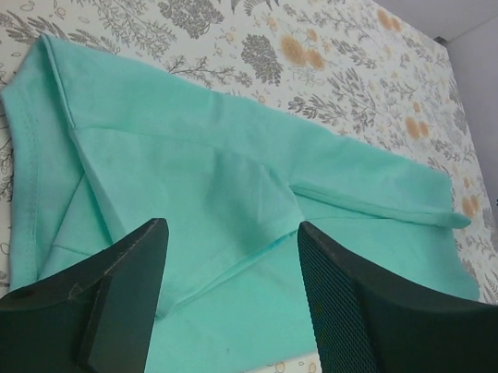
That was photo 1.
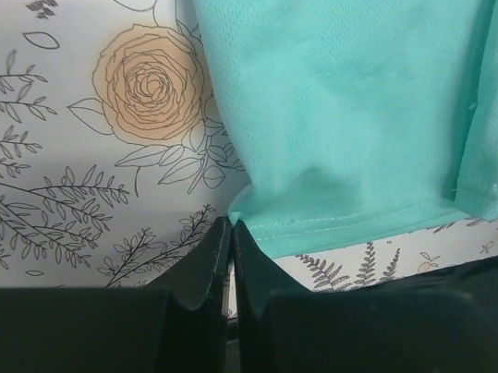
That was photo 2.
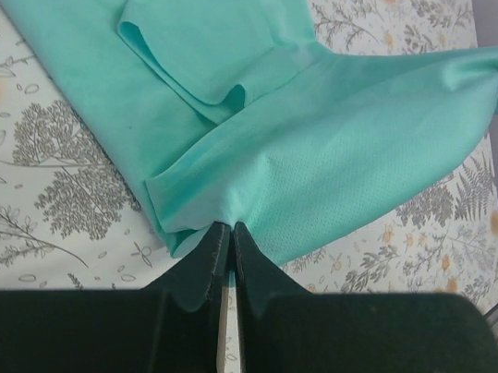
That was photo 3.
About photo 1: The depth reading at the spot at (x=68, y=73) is 25.0 centimetres.
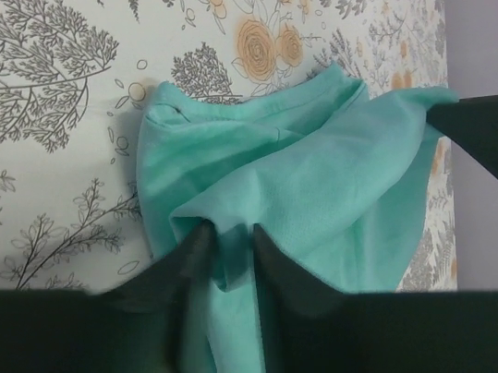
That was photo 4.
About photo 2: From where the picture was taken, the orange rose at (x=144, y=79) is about 11.9 centimetres away.
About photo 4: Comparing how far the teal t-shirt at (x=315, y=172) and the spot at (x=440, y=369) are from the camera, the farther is the teal t-shirt at (x=315, y=172).
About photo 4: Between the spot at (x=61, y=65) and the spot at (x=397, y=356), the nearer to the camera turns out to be the spot at (x=397, y=356).
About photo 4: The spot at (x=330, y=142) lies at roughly 20.4 centimetres from the camera.
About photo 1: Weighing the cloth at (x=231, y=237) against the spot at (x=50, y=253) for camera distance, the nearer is the spot at (x=50, y=253).
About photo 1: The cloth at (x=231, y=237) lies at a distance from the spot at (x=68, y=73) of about 17.4 centimetres.
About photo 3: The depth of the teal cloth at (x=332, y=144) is 16.9 centimetres.
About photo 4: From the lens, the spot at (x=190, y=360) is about 6.8 centimetres away.
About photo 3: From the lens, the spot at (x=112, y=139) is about 23.1 centimetres away.
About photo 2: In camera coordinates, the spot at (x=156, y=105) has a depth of 12.4 centimetres.
